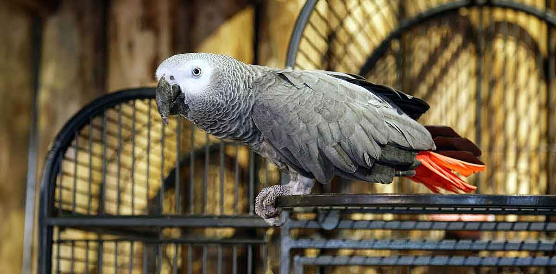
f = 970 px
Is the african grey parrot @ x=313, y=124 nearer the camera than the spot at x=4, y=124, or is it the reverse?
african grey parrot @ x=313, y=124

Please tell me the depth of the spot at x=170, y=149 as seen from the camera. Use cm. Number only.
129.1

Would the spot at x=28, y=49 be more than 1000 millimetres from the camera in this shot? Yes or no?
yes

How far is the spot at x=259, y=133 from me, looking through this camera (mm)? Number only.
938

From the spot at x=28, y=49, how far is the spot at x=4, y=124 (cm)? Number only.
12.0

